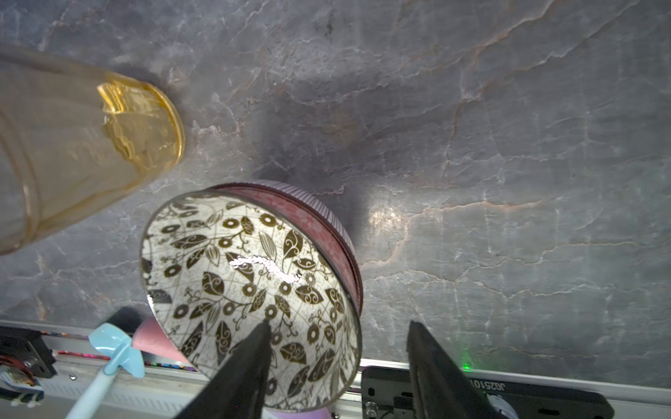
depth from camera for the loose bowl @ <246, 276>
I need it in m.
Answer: 0.160
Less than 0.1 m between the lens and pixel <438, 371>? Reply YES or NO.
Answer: YES
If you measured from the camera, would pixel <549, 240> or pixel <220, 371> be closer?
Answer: pixel <220, 371>
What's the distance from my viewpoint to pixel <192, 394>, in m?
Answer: 0.282
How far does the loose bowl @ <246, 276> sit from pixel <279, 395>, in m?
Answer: 0.068
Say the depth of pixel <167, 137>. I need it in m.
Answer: 0.153
